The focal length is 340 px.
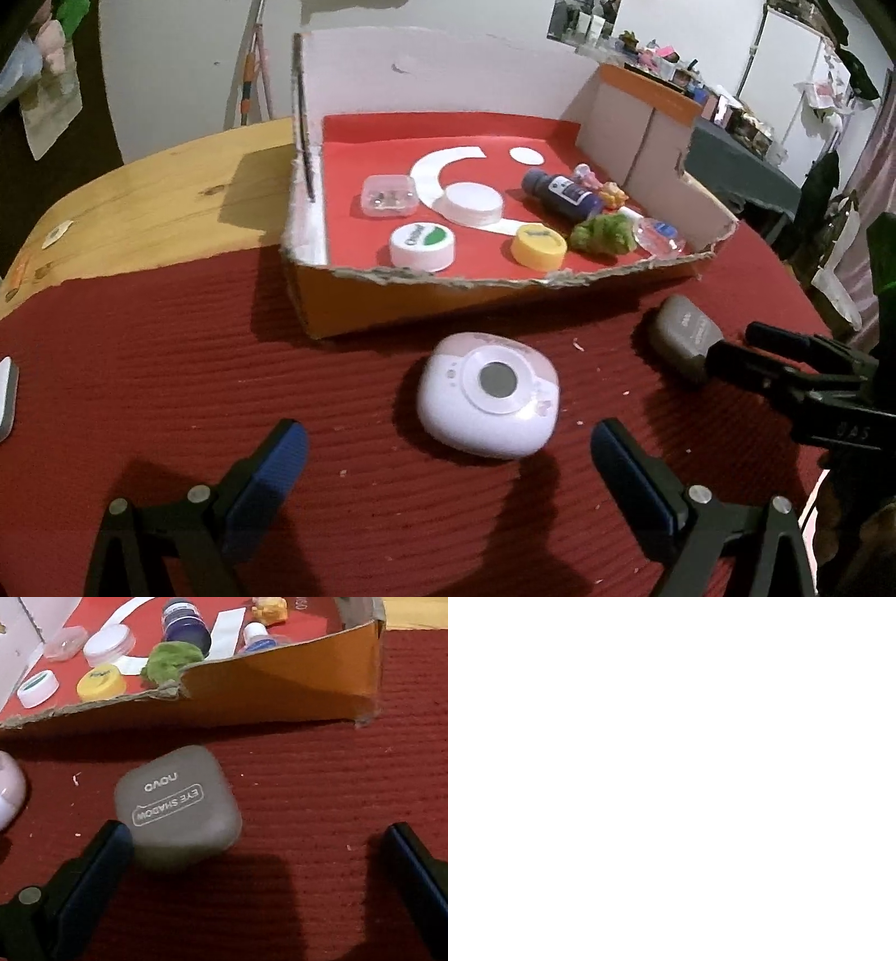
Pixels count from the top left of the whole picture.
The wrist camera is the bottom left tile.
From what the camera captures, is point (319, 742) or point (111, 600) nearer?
point (319, 742)

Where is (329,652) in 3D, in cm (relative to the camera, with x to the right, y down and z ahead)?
(3.6, -4.3, 10.5)

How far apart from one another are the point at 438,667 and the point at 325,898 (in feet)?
0.442

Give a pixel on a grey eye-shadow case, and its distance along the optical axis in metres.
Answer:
(179, 809), 0.126 metres

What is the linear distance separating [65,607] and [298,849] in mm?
327

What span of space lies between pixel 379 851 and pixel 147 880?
0.093m

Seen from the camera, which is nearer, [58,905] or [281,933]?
[58,905]

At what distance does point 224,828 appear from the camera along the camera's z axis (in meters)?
0.120

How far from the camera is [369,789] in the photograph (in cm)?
12.8

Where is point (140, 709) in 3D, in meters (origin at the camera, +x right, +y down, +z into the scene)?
(-0.034, -0.027, 0.130)

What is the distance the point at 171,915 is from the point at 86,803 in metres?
0.076

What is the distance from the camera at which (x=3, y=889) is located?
0.150 metres

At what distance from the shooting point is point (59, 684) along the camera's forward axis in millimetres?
221

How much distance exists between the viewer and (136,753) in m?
0.172

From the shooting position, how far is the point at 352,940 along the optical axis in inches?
4.01

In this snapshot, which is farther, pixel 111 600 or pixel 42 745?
pixel 111 600

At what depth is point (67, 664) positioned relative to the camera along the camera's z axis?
0.238 metres

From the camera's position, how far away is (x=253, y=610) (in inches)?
7.37
